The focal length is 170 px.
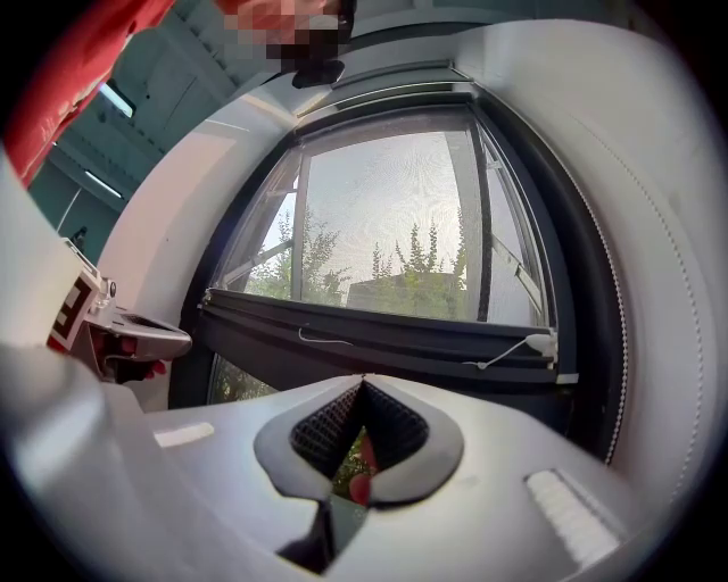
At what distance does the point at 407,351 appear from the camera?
0.565ft

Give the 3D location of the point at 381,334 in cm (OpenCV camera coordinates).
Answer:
(2.1, 4.6, 18.6)

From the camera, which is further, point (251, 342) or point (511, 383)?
point (251, 342)

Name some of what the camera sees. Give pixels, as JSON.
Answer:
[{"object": "white pull cord", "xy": [506, 355]}]

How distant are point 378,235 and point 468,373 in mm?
490

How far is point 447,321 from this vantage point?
16.8 centimetres

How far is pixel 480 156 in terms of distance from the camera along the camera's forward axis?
0.371 m

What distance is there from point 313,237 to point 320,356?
55.0 cm

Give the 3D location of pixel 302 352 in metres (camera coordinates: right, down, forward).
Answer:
(-0.079, 0.079, 0.213)

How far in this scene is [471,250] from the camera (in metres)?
0.446

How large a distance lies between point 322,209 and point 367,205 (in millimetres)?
187

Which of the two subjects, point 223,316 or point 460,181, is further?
point 460,181

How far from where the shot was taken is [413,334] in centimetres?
17.5

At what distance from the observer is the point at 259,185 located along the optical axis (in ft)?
1.481

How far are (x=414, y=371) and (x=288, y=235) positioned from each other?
2.145ft

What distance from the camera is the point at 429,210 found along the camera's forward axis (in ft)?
1.609

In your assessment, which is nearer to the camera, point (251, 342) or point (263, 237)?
point (251, 342)

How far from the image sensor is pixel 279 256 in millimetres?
602
